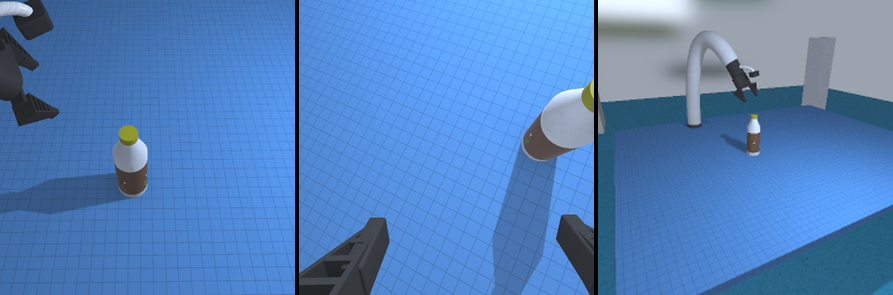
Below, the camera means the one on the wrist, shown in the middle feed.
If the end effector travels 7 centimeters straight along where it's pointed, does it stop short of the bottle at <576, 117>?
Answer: yep
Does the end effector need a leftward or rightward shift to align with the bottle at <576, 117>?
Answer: right
